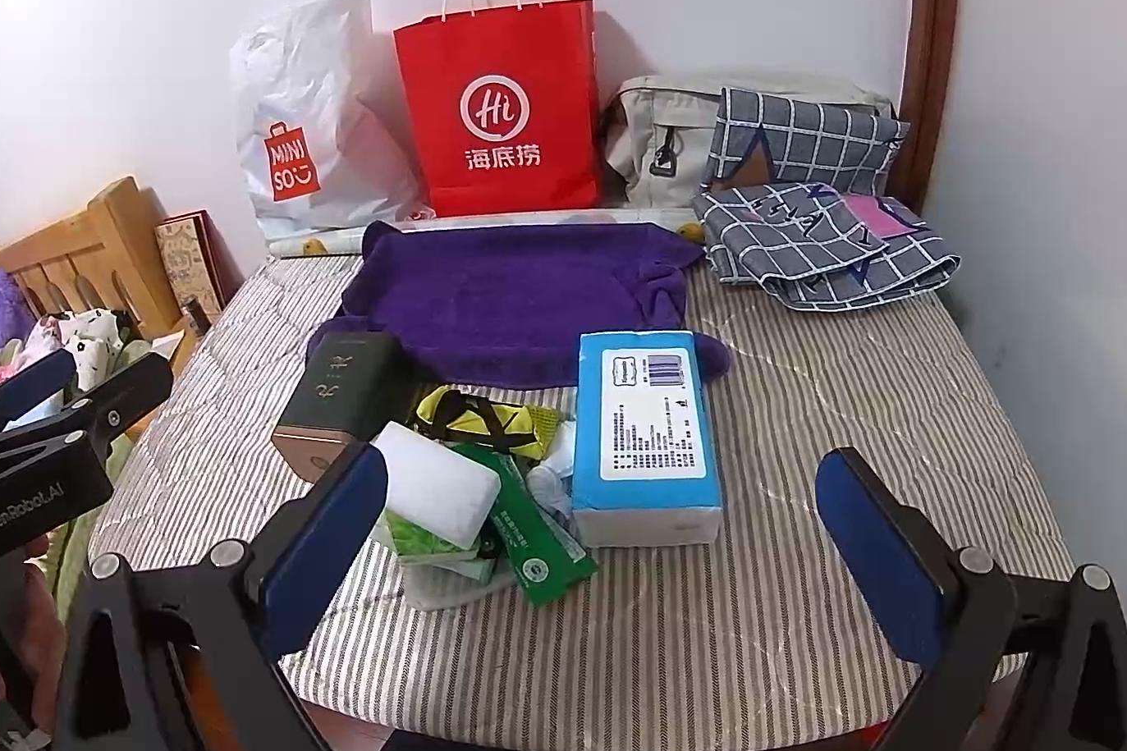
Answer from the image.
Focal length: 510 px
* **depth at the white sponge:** 273 mm.
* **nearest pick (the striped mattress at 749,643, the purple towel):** The striped mattress.
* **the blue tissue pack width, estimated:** 87 mm.
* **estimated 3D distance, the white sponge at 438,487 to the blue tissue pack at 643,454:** 127 mm.
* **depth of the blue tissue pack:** 304 mm.
